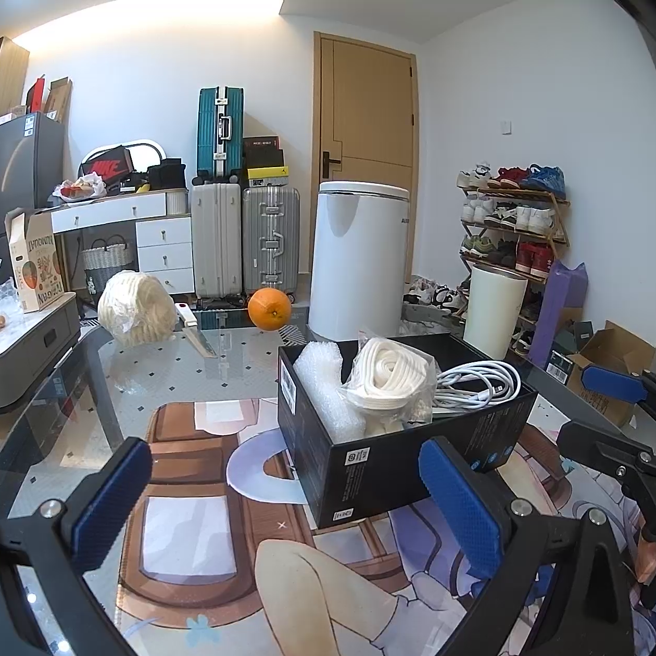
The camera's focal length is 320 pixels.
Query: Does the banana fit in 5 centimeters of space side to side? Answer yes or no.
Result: Not in view.
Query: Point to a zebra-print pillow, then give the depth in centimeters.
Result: No zebra-print pillow in this image.
